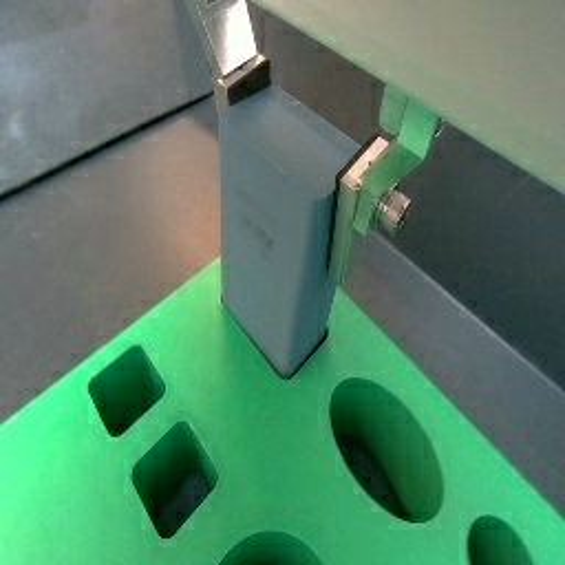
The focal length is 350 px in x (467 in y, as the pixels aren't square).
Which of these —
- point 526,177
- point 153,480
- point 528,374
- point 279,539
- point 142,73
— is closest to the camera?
point 279,539

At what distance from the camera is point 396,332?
0.246 m

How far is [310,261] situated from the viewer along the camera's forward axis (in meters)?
0.122

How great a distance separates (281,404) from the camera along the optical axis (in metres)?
0.158

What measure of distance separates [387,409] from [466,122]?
127 millimetres

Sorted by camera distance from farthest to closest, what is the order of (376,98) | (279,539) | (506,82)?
(376,98) > (279,539) > (506,82)

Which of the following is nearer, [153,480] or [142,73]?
[153,480]

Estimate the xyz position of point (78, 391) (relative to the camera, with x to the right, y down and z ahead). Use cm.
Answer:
(-8.9, 3.7, 15.3)

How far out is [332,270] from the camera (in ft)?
0.432

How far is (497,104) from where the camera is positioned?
0.064 meters

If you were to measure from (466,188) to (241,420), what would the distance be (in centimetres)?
19.7

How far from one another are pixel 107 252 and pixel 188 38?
20.9cm

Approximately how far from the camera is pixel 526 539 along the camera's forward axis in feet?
0.452

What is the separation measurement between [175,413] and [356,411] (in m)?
0.093

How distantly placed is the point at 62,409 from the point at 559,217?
0.928 ft

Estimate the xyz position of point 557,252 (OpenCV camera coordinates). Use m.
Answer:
(0.177, -0.014, 0.215)

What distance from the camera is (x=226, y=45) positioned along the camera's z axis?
0.400 feet

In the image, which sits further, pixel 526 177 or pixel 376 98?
pixel 376 98

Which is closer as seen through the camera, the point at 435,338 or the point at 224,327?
the point at 224,327

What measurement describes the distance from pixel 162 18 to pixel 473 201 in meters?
0.318

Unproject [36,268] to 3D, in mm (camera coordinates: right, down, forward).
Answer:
(-172, -8, 245)

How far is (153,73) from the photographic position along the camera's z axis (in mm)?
342

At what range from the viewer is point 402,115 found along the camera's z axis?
0.325 feet
